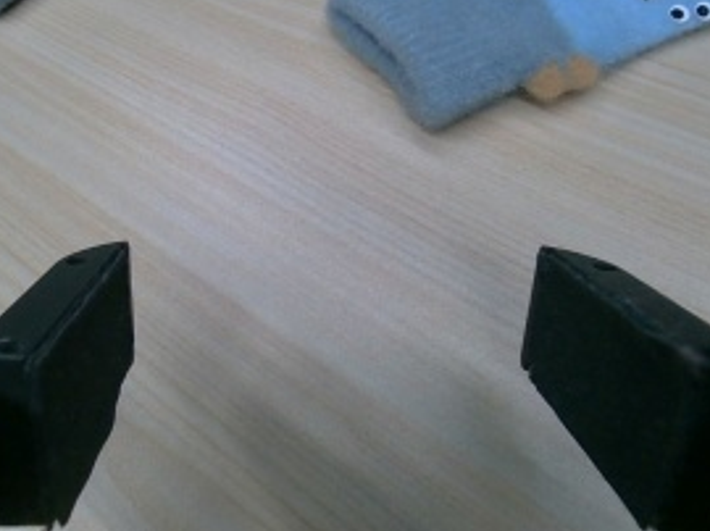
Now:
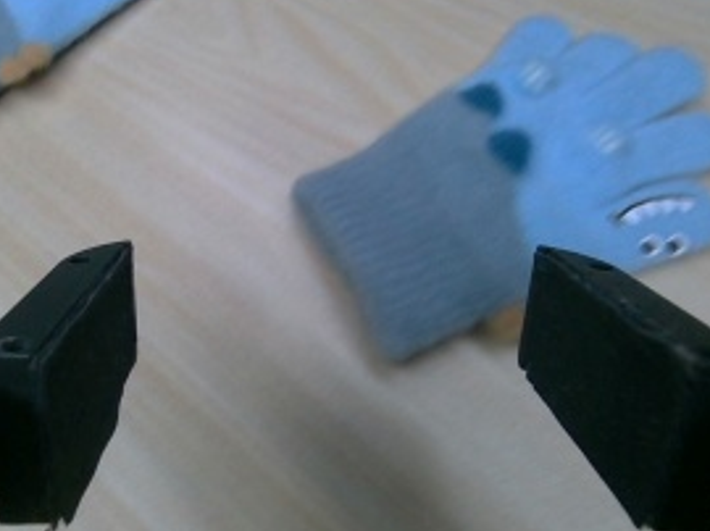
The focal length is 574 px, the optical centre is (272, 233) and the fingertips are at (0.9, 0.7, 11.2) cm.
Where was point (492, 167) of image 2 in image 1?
out of view
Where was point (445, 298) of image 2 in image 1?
[484, 58]
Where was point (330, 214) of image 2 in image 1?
[365, 4]
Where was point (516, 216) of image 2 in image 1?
[544, 0]
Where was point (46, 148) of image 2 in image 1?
[93, 13]
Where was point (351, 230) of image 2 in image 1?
[385, 12]
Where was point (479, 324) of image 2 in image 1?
[520, 86]
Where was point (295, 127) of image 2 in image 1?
out of view
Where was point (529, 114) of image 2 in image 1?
out of view
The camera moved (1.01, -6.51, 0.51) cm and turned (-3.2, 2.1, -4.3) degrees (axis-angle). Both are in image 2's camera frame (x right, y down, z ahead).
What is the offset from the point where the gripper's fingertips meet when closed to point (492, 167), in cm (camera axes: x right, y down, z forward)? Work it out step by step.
Same point in image 1: out of view, so can't triangulate
Estimated depth ≈ 16.1 cm
Right of the camera = (x − centre x) × depth / focal length = (492 − 272) × 16.1 / 574 = 6.2 cm
Down from the camera = (y − centre y) × depth / focal length = (167 − 233) × 16.1 / 574 = -1.9 cm
Offset = (right, down, depth) − fingertips = (6.2, -1.9, 16.1) − (0.9, 0.7, 11.2) = (5.3, -2.6, 4.9) cm
Would the fingertips close on that exact spot? no
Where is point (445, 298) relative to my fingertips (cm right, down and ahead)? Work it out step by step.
Same point in image 1: (484, 58)
Lens distortion: small
Without the rotation = (484, 58) rotated by (3.2, -2.1, 4.3) degrees = (478, 41)
Parallax in y = 41 − 298 = -257 px
Pixels from centre = 41 − 233 = -192 px
Depth = (focal length × move down − pixels from centre × move ahead) / parallax = (574 × (-6.51) − (-192) × 0.51) / (-257) = (-3736.74 − (-97.92)) / (-257) = -3638.82 / (-257) = 14.2 cm
Right of the camera = (x − centre x) × depth / focal length = (445 − 272) × 14.2 / 574 = 4.3 cm
Down from the camera = (y − centre y) × depth / focal length = (298 − 233) × 14.2 / 574 = 1.6 cm
Offset = (right, down, depth) − fingertips = (4.3, 1.6, 14.2) − (0.9, 0.7, 11.2) = (3.4, 0.9, 3.0) cm
Would the fingertips close on that exact spot? no
